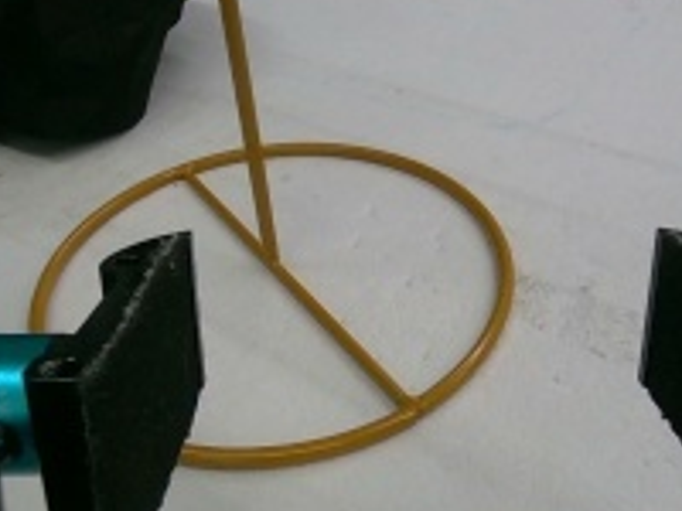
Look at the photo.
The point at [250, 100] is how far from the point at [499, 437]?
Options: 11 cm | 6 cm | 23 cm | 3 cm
11 cm

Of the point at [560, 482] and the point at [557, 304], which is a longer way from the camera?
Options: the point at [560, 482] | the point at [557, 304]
the point at [557, 304]

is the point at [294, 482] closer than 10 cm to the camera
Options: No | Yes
No

